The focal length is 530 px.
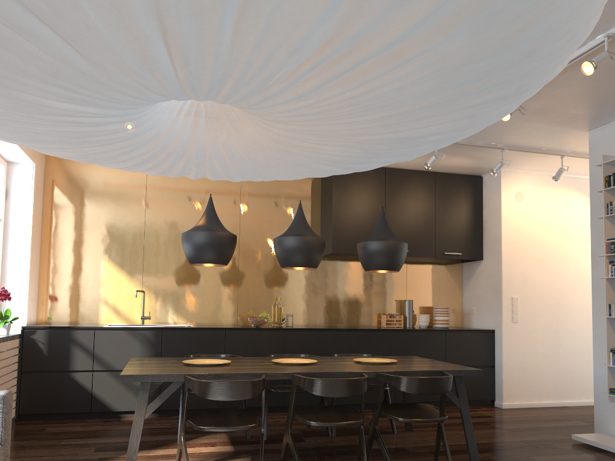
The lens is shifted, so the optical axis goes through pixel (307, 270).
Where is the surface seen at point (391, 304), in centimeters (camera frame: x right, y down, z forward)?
(106, 42, 670)

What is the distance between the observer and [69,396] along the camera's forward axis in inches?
198

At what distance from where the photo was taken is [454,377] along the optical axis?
12.8 feet

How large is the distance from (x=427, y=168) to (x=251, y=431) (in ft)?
10.00

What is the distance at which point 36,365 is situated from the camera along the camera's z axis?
4984mm

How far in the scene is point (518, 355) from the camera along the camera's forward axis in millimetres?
6154

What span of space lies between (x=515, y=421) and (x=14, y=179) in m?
5.54

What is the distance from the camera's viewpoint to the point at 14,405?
16.0 feet

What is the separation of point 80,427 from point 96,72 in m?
4.66

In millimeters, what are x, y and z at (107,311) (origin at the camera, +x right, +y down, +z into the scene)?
(-2200, 455, 5832)

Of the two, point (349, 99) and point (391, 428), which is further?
point (391, 428)

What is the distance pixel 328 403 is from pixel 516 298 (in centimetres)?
251

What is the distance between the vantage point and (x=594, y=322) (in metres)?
4.81

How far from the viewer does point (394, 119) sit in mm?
980

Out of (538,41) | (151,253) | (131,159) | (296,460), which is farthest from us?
(151,253)

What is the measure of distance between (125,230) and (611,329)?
490 cm

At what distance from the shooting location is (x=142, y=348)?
17.2 feet

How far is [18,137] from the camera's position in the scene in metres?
1.13

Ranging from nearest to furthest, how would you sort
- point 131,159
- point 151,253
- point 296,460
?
point 131,159, point 296,460, point 151,253

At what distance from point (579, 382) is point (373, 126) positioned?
6392mm

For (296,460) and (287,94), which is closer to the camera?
(287,94)

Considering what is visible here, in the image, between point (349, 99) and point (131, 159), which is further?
point (131, 159)

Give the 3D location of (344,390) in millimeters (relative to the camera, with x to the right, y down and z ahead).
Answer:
(230, 747, 3304)
